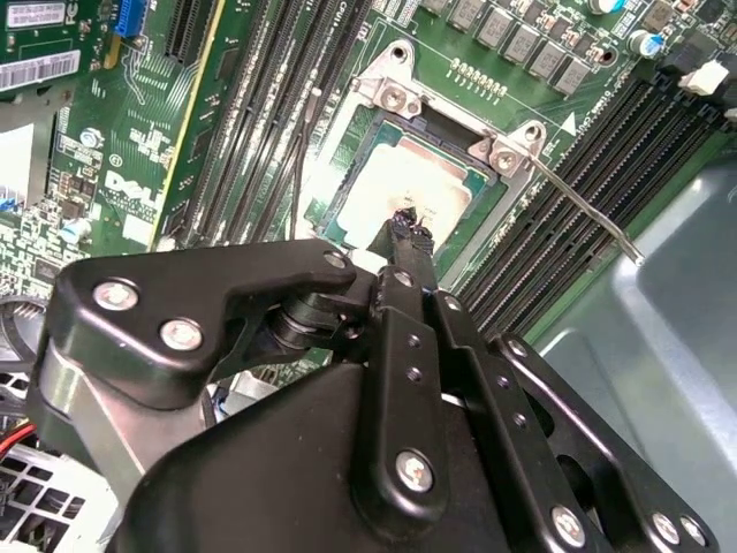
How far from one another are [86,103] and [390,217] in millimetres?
124

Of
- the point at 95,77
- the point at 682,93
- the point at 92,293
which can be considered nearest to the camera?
the point at 92,293

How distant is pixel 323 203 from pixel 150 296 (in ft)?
0.39

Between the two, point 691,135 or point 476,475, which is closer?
point 476,475

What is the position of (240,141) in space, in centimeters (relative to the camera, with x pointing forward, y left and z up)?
(17.2, 4.8, 5.0)

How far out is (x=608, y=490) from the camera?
9.1cm

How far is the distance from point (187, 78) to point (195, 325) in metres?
0.13

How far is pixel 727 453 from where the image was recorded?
122 millimetres

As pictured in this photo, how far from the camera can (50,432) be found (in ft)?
0.25

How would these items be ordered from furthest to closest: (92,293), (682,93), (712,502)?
(682,93), (712,502), (92,293)

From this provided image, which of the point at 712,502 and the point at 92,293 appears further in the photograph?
the point at 712,502

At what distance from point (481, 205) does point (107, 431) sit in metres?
0.15

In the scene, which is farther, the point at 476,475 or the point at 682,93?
the point at 682,93

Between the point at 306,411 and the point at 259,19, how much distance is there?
0.14 m

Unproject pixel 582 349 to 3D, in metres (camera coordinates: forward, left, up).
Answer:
(0.189, -0.090, -0.031)

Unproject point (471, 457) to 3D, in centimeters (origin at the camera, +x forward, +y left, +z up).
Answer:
(8.1, -1.9, -3.3)

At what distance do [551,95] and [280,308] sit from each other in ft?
0.40

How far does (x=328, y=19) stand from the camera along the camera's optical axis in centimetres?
15.0

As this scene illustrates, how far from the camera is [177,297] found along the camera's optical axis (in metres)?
0.08

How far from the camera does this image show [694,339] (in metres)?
0.15

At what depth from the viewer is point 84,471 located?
0.797 ft

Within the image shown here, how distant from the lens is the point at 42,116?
140 mm

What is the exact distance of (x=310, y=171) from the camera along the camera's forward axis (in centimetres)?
17.9
